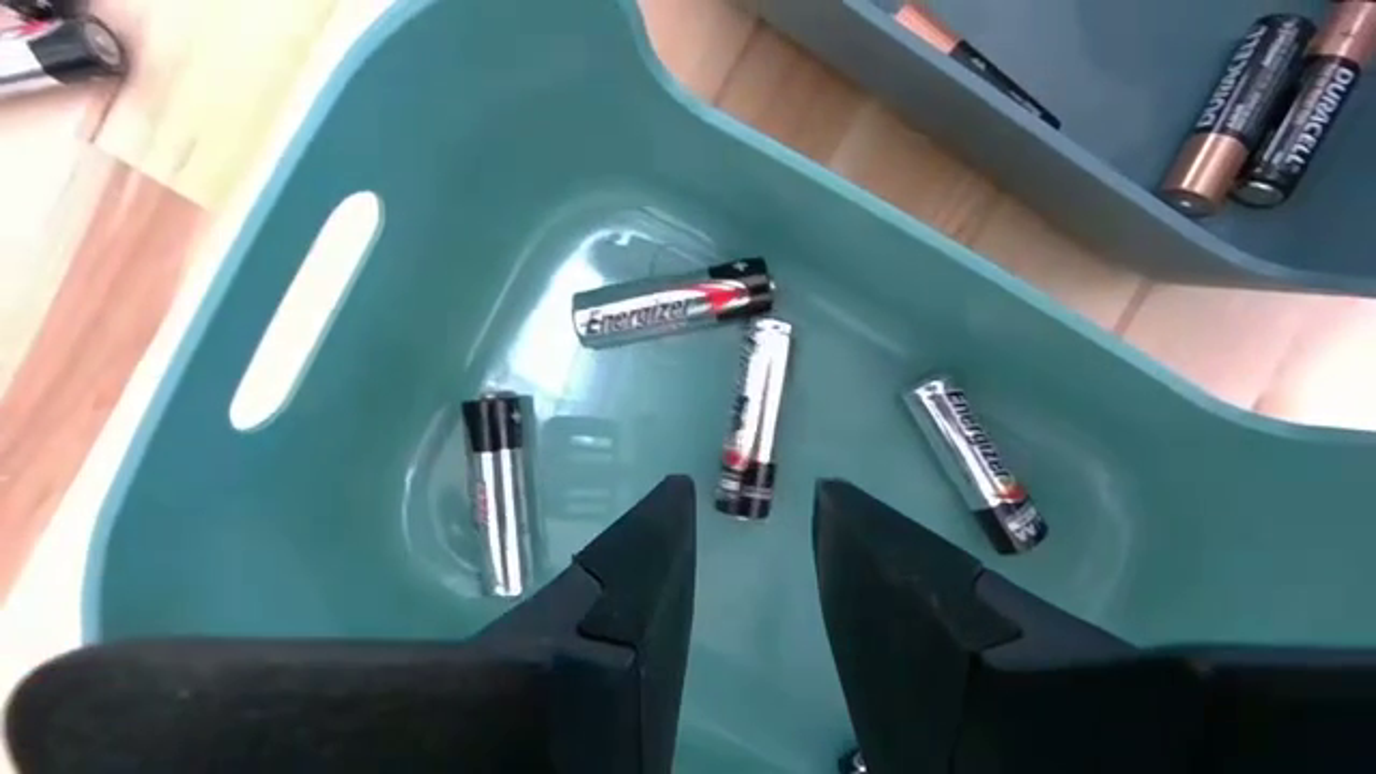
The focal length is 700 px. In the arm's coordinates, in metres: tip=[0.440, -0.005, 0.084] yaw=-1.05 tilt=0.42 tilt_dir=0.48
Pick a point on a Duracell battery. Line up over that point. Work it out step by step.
Duracell battery: at (1243, 104)
Where the gripper would land: (731, 488)
Error right in the image ≈ 0.124 m
Error up in the image ≈ 0.092 m
Image right, in the arm's axes = (cos(yaw), sin(yaw)) = (cos(-1.05), sin(-1.05)) = (0.498, -0.867)
Image up, in the arm's axes = (-sin(yaw), cos(yaw)) = (0.867, 0.498)
Move = error right × image right + error up × image up = 0.124 × (0.498, -0.867) + 0.092 × (0.867, 0.498) = (0.142, -0.062) m
Target = tip + move = (0.440, -0.005) + (0.142, -0.062) = (0.582, -0.067) m
Length of the move = √(0.142² + (-0.062)²) = 0.155 m
Already lined up (within 0.02 m)? 0.155 ≥ 0.02, so no
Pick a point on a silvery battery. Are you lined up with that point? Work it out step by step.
Silvery battery: at (495, 416)
Where the gripper would land: (731, 488)
Error right in the image ≈ -0.058 m
Error up in the image ≈ 0.018 m
Image right, in the arm's axes = (cos(yaw), sin(yaw)) = (cos(-1.05), sin(-1.05)) = (0.498, -0.867)
Image up, in the arm's axes = (-sin(yaw), cos(yaw)) = (0.867, 0.498)
Move = error right × image right + error up × image up = -0.058 × (0.498, -0.867) + 0.018 × (0.867, 0.498) = (-0.013, 0.059) m
Target = tip + move = (0.440, -0.005) + (-0.013, 0.059) = (0.427, 0.054) m
Length of the move = √((-0.013)² + 0.059²) = 0.060 m
Lined up (within 0.02 m)? 0.060 ≥ 0.02, so no
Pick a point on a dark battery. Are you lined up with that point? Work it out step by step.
Dark battery: at (59, 52)
Where the gripper would land: (731, 488)
Error right in the image ≈ -0.163 m
Error up in the image ≈ 0.106 m
Image right, in the arm's axes = (cos(yaw), sin(yaw)) = (cos(-1.05), sin(-1.05)) = (0.498, -0.867)
Image up, in the arm's axes = (-sin(yaw), cos(yaw)) = (0.867, 0.498)
Move = error right × image right + error up × image up = -0.163 × (0.498, -0.867) + 0.106 × (0.867, 0.498) = (0.011, 0.194) m
Target = tip + move = (0.440, -0.005) + (0.011, 0.194) = (0.451, 0.189) m
Length of the move = √(0.011² + 0.194²) = 0.194 m
Lined up (within 0.02 m)? 0.194 ≥ 0.02, so no
